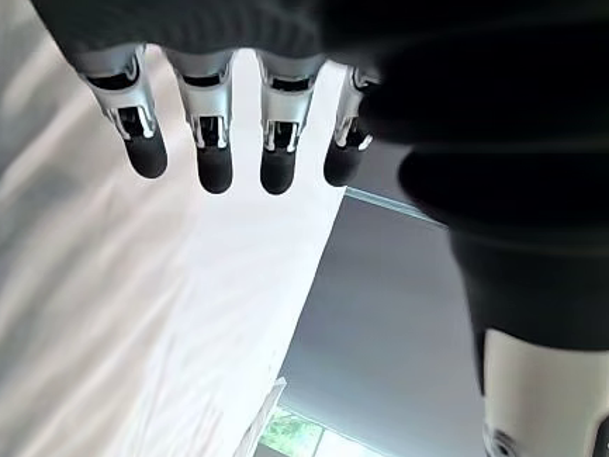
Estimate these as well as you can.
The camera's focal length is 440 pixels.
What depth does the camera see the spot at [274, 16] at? Its depth is about 7.0 centimetres.
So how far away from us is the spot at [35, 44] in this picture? I'd estimate 24.3 centimetres.
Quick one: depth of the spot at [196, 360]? Approximately 44.2 centimetres.
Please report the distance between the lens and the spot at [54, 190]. 25.9 centimetres from the camera.
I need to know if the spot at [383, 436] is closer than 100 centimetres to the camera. no
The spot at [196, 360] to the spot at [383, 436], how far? ~124.6 centimetres
